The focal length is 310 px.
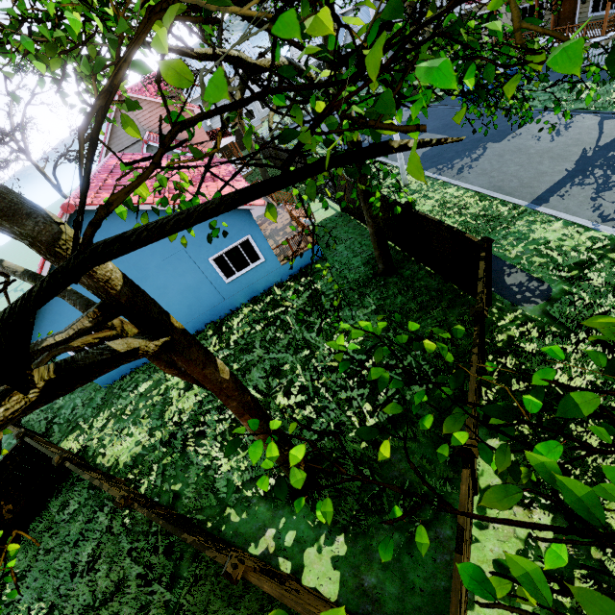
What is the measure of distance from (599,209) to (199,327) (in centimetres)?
1614

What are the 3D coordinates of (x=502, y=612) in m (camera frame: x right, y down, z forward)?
(3.34, 5.24, 5.28)

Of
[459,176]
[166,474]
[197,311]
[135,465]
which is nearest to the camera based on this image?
[166,474]

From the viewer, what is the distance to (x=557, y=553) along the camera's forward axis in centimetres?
120

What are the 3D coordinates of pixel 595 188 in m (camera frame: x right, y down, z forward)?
(10.57, -4.36, 11.29)

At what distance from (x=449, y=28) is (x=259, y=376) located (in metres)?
10.4

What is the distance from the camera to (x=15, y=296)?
3294 cm

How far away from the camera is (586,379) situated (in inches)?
284

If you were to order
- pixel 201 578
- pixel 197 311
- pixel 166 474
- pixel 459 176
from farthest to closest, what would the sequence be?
pixel 459 176, pixel 197 311, pixel 166 474, pixel 201 578

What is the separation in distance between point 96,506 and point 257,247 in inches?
422

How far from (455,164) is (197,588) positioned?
775 inches

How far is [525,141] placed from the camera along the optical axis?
15133 millimetres

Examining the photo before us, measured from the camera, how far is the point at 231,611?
6.56 m

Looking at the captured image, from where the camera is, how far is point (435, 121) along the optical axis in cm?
2102

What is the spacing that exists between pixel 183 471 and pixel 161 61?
11178mm

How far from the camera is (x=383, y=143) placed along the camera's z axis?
1.15 metres

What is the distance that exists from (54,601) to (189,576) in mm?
4402

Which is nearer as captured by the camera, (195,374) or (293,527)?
(195,374)

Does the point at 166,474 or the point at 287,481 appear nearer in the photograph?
the point at 287,481

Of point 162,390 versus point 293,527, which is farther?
point 162,390

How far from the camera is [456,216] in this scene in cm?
1305

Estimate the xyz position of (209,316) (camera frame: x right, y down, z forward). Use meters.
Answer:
(-4.57, 0.42, 14.27)

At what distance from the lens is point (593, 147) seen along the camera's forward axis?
42.2ft
